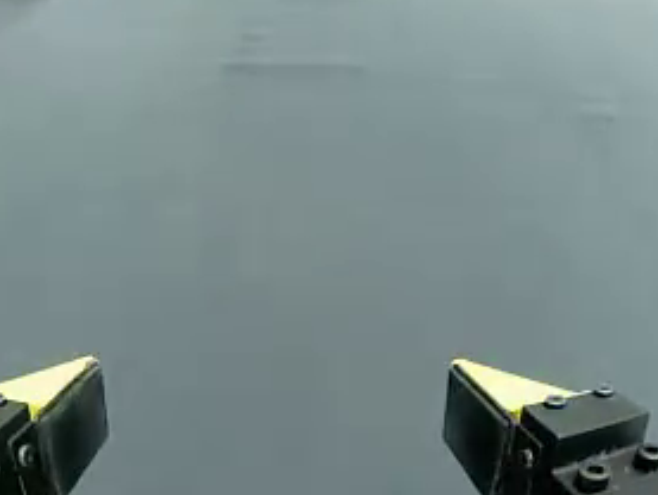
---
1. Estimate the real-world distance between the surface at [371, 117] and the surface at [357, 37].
Looks like 11.6 cm.
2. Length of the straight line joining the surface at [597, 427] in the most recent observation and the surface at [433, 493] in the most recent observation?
~16.3 cm
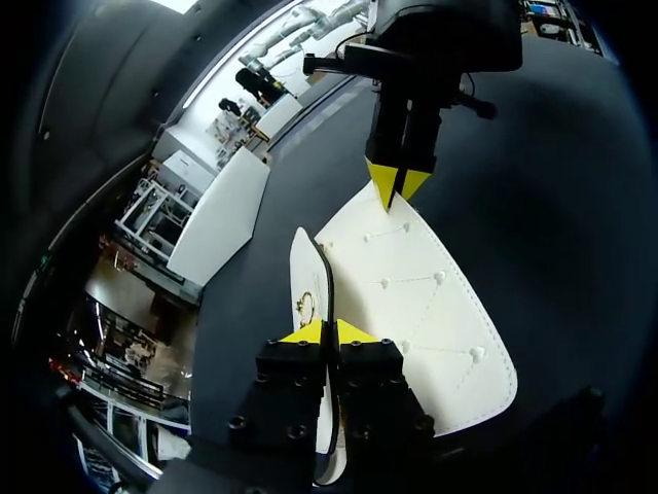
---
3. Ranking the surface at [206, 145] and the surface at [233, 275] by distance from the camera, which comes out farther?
Farther: the surface at [206, 145]
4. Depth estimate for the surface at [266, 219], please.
Roughly 50.5 cm from the viewpoint.
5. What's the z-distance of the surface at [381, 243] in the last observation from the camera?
It's roughly 16.3 cm from the lens.
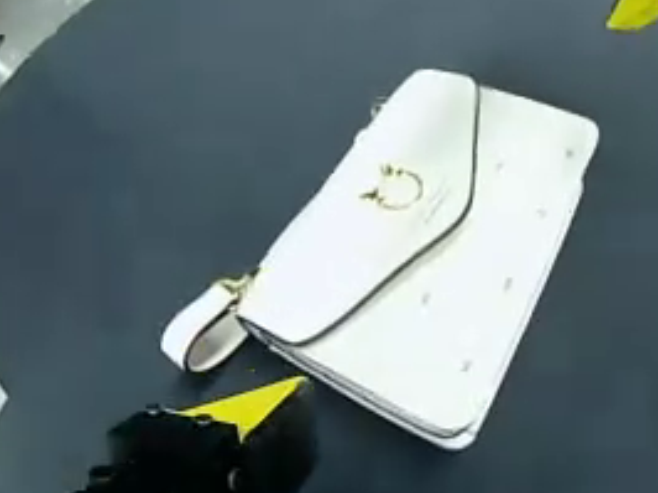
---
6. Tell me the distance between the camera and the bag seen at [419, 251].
Estimated at 25.9 cm.
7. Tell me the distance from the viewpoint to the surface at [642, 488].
Approximately 22.9 cm.
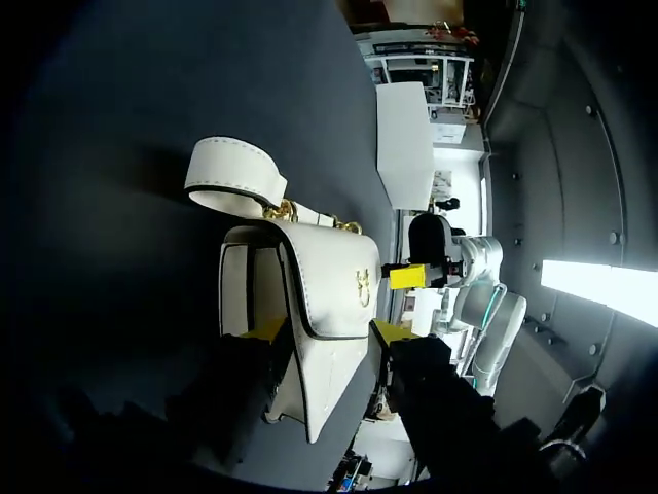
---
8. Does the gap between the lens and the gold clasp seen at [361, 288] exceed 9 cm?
Yep
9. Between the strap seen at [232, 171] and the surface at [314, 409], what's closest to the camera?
Closer: the strap seen at [232, 171]
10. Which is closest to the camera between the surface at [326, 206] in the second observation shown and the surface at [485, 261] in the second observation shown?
It looks like the surface at [485, 261] in the second observation shown is nearer.
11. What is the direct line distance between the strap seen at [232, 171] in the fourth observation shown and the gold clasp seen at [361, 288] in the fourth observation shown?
Looks like 14.2 cm.
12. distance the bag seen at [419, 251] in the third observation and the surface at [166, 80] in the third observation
Somewhere around 30.6 cm.
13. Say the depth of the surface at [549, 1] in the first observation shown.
Its depth is about 50.1 cm.
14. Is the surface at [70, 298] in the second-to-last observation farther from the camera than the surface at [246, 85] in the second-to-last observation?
Nope
